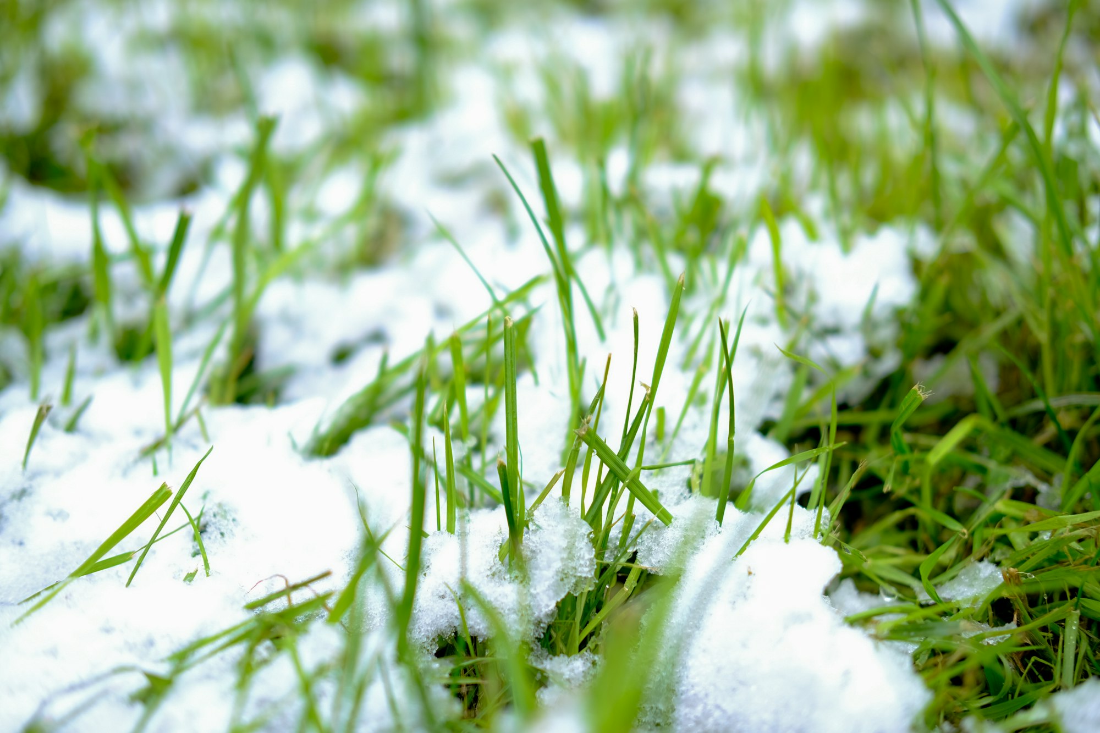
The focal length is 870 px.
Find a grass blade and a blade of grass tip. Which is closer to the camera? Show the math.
Grass blade: at (167, 514), depth ≈ 16.4 cm
Blade of grass tip: at (412, 518), depth ≈ 14.2 cm
Depths: 14.2 < 16.4
Answer: blade of grass tip
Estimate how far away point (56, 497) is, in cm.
18.6
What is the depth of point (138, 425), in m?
0.21
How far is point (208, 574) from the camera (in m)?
0.17
